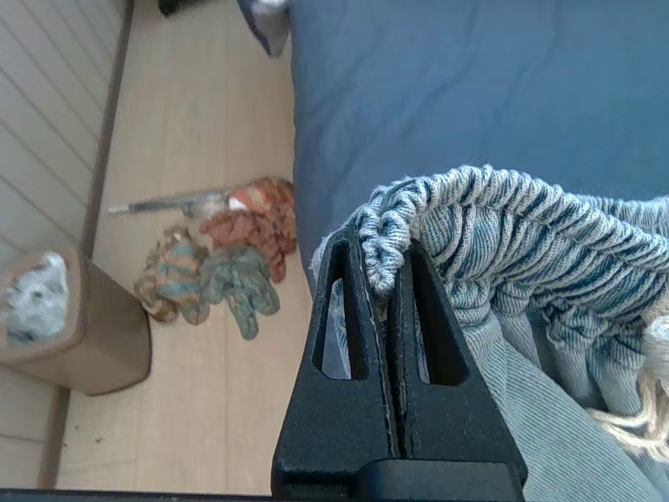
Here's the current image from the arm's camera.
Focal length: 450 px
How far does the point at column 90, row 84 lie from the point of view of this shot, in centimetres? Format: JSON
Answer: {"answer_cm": 127.8}
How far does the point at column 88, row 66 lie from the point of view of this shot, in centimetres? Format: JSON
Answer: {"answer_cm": 128.3}
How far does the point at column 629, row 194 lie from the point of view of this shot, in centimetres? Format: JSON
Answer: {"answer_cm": 47.8}
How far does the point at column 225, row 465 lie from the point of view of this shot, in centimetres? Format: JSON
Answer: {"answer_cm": 89.4}
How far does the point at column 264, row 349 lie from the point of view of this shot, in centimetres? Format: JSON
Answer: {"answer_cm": 99.8}
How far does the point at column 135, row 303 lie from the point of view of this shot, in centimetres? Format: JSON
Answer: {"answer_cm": 101.9}
